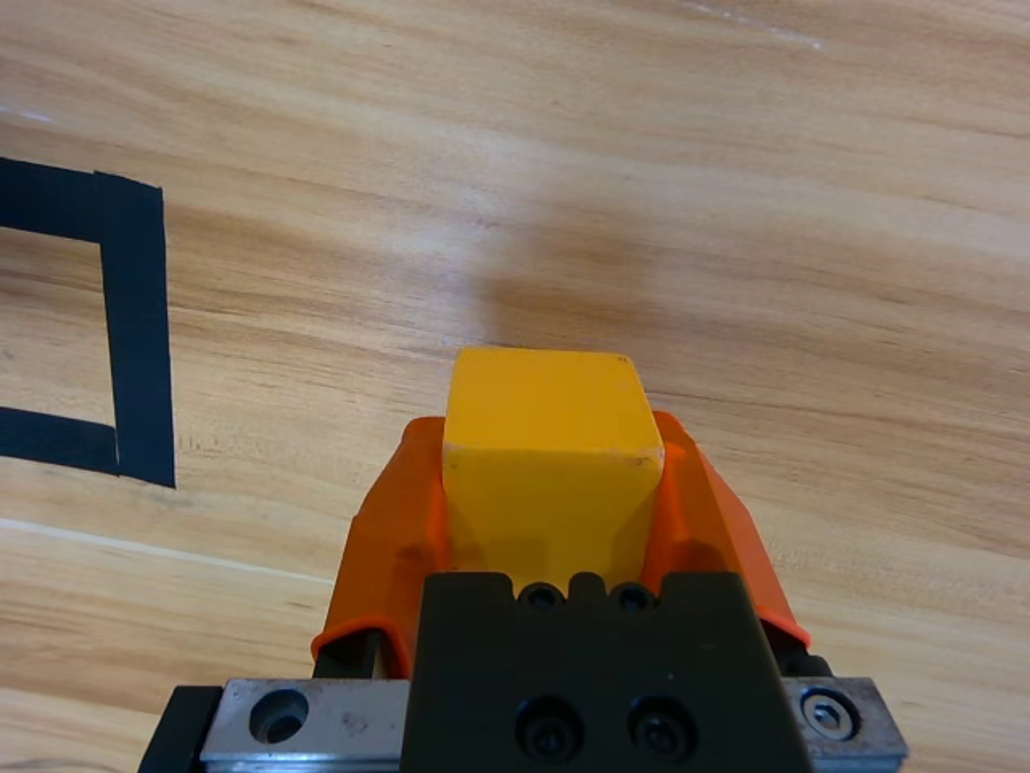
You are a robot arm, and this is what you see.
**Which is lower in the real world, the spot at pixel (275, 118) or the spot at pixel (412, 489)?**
It's the spot at pixel (275, 118).

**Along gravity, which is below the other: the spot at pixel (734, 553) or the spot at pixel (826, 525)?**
The spot at pixel (826, 525) is lower.

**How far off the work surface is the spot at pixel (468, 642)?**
Its height is 13 centimetres.

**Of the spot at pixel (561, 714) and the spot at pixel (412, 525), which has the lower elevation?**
The spot at pixel (412, 525) is lower.

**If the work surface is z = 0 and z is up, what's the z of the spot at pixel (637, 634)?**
It's 12 centimetres up.

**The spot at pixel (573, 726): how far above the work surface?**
Its height is 13 centimetres.

